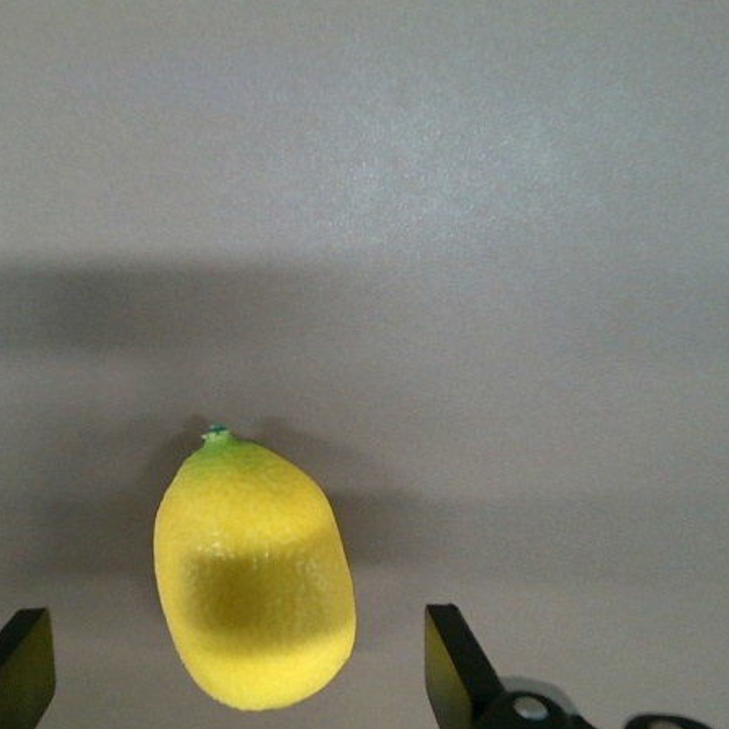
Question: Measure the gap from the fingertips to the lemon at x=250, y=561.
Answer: The distance from the fingertips to the lemon at x=250, y=561 is 15 mm.

